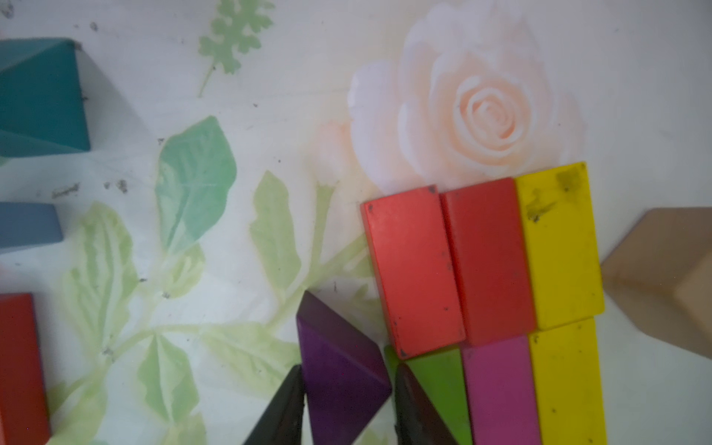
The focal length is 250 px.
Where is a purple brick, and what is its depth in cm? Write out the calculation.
Pixel: (498, 363)
Edge pixels: (468, 399), (534, 390)
Apparent size = sqrt((534 - 468)^2 + (399 - 390)^2) = 67 px
True size ≈ 2.9 cm
Distance = focal length * true size / apparent size = 250 * 2.9 / 67 = 10.8 cm
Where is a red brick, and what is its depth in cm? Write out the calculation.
Pixel: (404, 223)
Edge pixels: (398, 194), (432, 350)
Apparent size = sqrt((432 - 398)^2 + (350 - 194)^2) = 160 px
True size ≈ 6.0 cm
Distance = focal length * true size / apparent size = 250 * 6.0 / 160 = 9.4 cm
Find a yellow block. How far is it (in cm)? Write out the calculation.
Pixel: (554, 195)
Edge pixels: (550, 169), (573, 321)
Apparent size = sqrt((573 - 550)^2 + (321 - 169)^2) = 154 px
True size ≈ 5.9 cm
Distance = focal length * true size / apparent size = 250 * 5.9 / 154 = 9.6 cm
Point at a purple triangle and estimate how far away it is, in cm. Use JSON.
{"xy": [347, 382], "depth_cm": 8.2}
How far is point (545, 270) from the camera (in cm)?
10.1
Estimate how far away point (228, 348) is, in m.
0.11
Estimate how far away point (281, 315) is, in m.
0.11
